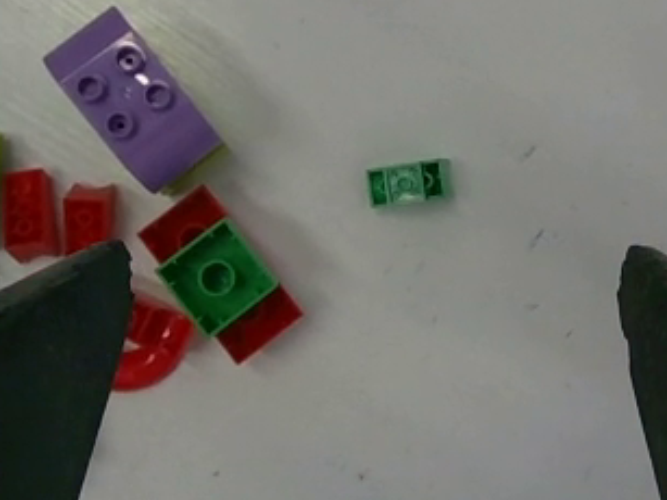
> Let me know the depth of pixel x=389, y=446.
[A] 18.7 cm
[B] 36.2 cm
B
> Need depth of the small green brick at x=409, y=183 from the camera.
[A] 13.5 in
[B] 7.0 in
A
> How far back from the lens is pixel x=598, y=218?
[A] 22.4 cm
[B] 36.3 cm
B
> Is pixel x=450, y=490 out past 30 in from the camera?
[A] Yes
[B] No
B
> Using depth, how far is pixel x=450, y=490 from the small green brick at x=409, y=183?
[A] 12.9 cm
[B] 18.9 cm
A
